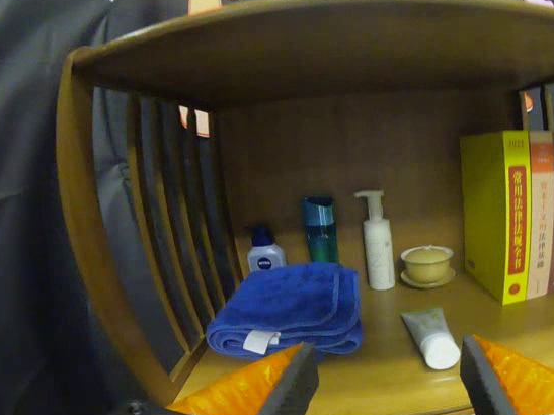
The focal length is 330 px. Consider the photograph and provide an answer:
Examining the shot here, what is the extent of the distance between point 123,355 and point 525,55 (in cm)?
56.4

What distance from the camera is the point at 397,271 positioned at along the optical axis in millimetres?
570

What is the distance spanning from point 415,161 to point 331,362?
40.9 cm

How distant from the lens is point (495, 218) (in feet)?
1.306

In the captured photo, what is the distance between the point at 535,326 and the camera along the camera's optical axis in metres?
0.307

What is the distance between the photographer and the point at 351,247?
1.952ft

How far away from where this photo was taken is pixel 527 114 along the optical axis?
45.1cm

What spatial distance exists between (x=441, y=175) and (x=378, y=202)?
5.43 inches

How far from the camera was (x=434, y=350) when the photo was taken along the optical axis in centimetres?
29.8

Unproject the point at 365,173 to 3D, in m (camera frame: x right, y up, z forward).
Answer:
(0.153, 0.069, 0.568)

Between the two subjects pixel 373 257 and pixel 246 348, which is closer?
pixel 246 348

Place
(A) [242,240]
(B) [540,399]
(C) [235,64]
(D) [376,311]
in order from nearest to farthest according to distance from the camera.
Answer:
(B) [540,399] → (C) [235,64] → (D) [376,311] → (A) [242,240]

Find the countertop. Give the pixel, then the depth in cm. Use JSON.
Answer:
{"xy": [378, 381], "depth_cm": 30.8}

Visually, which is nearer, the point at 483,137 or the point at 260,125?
the point at 483,137

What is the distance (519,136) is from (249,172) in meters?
0.450

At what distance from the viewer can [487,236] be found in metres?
0.431

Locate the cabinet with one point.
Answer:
(358, 52)

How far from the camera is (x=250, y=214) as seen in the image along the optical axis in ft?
2.041

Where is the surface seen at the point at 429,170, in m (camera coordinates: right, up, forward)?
(0.268, 0.078, 0.542)
